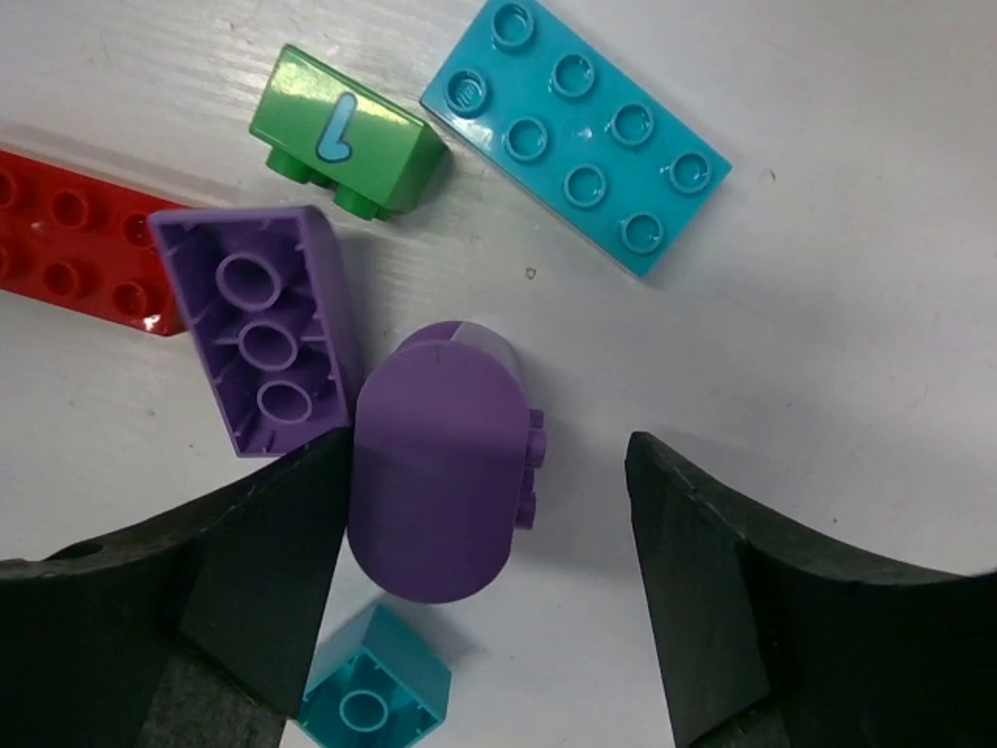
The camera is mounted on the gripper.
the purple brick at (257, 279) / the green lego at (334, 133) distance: 3.7 cm
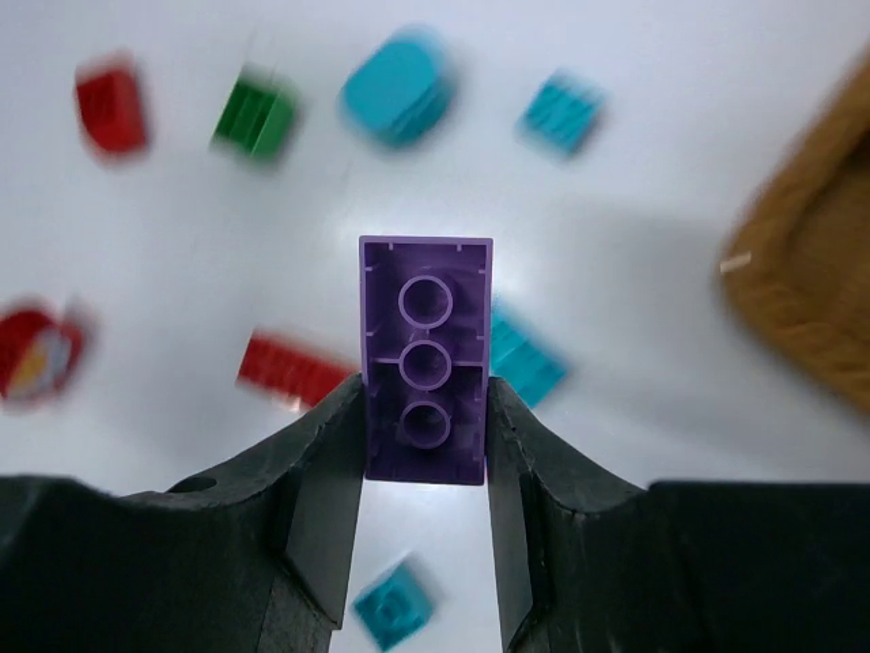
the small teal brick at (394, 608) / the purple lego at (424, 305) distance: 23.2 cm
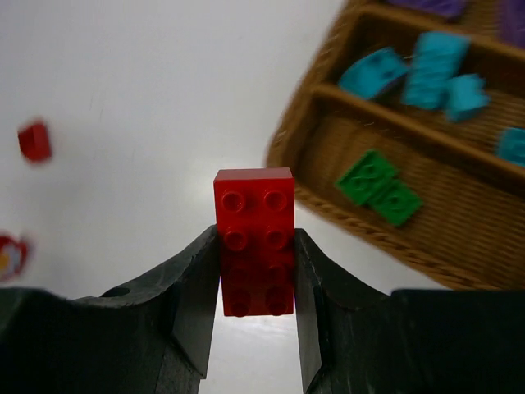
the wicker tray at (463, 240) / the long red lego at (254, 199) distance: 25.3 cm
